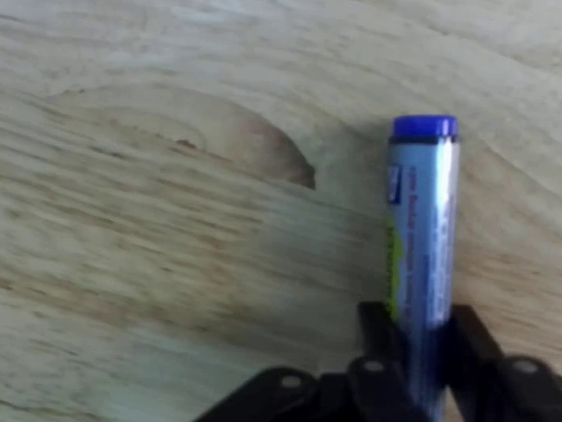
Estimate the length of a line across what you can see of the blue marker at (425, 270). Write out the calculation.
Actual span ≈ 1.6 cm
Opposite edges: (389, 269), (450, 272)
Span in the image = sqrt((450 - 389)^2 + (272 - 269)^2) = 61 px
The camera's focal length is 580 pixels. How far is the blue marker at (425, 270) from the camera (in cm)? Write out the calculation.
Distance from the camera = focal length * actual span / span in the image = 580 * 1.6 / 61 = 15.2 cm
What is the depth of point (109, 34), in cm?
15.8
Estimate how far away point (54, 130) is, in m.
0.163
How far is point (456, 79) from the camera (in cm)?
16.0
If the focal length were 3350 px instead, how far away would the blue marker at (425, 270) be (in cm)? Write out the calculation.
Distance from the camera = focal length * actual span / span in the image = 3350 * 1.6 / 61 = 87.9 cm
